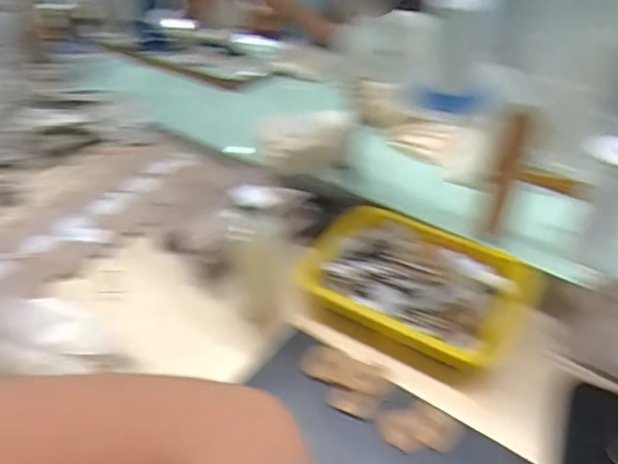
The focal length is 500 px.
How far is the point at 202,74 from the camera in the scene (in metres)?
1.166

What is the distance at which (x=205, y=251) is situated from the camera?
26.02 inches

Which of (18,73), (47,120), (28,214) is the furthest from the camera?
(18,73)

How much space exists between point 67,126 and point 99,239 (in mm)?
311

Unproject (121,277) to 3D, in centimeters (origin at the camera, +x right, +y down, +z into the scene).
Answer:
(-25.4, 6.2, 67.5)

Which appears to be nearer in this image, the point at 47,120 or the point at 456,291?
the point at 456,291

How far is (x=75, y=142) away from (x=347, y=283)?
63.8cm

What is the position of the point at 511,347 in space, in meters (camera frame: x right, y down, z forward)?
(0.223, 0.127, 0.548)

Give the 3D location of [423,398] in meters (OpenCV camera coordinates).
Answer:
(0.120, 0.174, 0.519)

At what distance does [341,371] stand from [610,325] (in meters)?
0.298

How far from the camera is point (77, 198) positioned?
0.796 metres

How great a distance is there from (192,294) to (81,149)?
0.449m

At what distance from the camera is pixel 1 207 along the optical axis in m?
0.794

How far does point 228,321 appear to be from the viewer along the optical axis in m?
0.629

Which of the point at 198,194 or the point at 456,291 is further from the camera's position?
the point at 198,194

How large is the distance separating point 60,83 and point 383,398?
107.5cm

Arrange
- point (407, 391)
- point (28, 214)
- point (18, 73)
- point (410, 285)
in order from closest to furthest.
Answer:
point (407, 391) < point (410, 285) < point (28, 214) < point (18, 73)

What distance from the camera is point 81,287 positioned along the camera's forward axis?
0.665 meters

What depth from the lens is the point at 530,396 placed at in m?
0.521

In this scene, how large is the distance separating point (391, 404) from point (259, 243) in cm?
27.1

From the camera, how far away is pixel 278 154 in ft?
2.660

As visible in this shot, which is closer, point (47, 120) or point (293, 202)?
point (293, 202)

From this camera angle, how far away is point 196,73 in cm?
118.2
